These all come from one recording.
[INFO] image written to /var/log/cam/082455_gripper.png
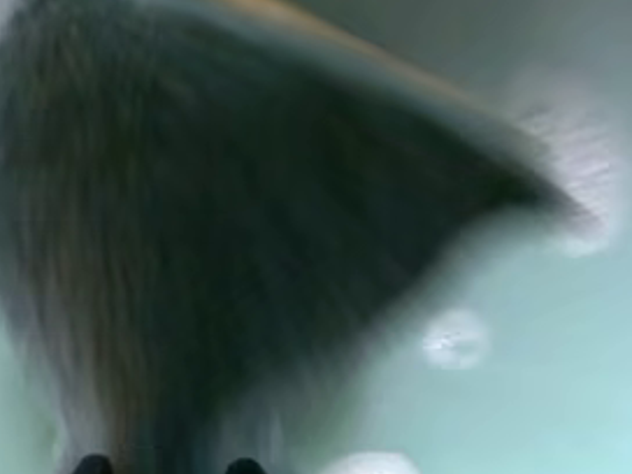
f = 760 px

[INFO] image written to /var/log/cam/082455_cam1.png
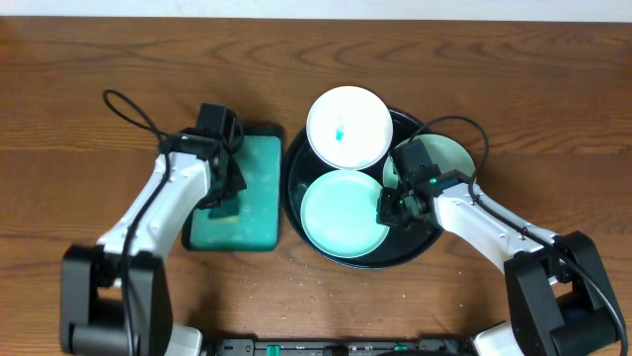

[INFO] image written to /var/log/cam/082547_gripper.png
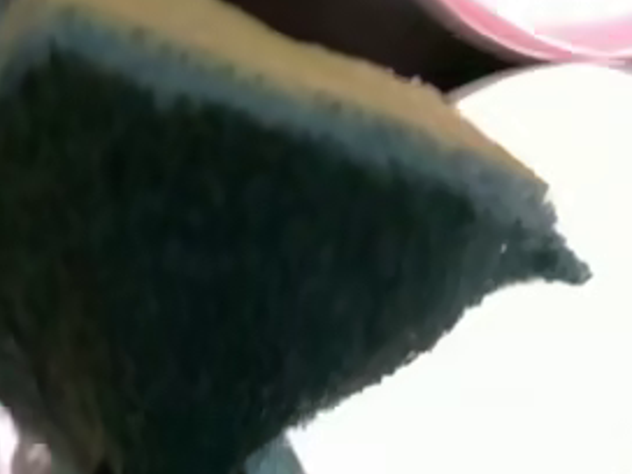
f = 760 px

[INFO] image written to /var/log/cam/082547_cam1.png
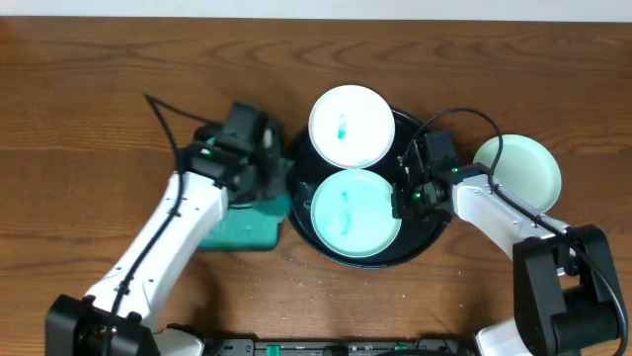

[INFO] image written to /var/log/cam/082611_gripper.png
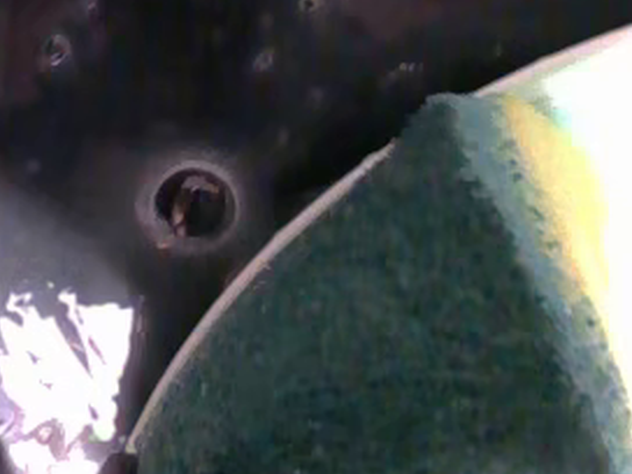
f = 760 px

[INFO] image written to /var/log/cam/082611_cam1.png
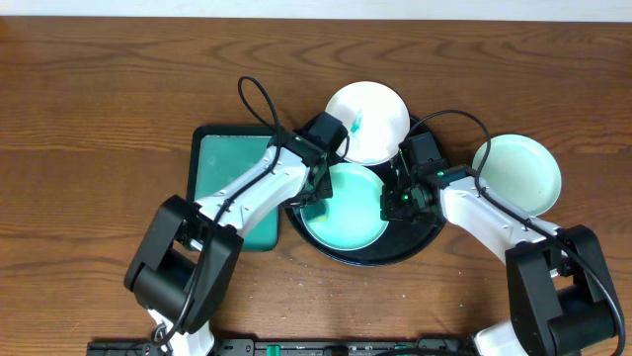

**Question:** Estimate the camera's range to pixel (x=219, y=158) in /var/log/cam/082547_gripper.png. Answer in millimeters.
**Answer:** around 75 millimeters

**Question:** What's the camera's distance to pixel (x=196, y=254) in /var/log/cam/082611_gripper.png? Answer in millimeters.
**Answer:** around 107 millimeters

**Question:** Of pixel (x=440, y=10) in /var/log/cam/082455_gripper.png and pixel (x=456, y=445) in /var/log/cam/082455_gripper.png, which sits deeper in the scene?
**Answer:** pixel (x=456, y=445) in /var/log/cam/082455_gripper.png

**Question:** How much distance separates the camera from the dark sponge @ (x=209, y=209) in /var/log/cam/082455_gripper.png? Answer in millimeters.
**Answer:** around 120 millimeters

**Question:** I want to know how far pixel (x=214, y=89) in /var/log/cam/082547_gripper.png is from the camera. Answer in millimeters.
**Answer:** around 75 millimeters

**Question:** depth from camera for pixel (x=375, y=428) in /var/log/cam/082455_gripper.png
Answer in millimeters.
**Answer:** around 146 millimeters

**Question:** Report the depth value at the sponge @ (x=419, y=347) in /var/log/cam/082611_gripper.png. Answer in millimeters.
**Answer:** around 102 millimeters

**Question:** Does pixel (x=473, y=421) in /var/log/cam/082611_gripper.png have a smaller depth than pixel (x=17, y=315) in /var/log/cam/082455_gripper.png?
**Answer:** yep

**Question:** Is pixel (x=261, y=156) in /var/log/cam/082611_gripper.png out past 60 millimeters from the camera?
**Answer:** yep

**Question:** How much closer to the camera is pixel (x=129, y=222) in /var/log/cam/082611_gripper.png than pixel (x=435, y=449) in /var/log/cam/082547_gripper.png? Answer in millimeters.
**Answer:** 153 millimeters

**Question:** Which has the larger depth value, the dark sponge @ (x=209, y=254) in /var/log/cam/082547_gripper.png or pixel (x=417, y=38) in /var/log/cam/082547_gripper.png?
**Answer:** pixel (x=417, y=38) in /var/log/cam/082547_gripper.png

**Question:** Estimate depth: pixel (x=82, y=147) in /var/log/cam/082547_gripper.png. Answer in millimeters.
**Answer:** around 74 millimeters

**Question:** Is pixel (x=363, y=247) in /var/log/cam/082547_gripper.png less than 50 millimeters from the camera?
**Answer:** nope

